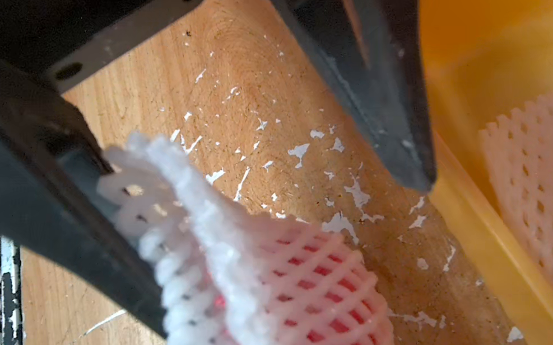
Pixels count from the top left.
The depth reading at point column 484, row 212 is 134 mm.
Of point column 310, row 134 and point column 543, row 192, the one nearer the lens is point column 543, row 192.
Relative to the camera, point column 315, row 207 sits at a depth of 217 mm.
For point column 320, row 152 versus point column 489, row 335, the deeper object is point column 320, row 152.
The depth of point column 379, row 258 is 198 mm.
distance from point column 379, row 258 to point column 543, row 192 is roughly 79 mm
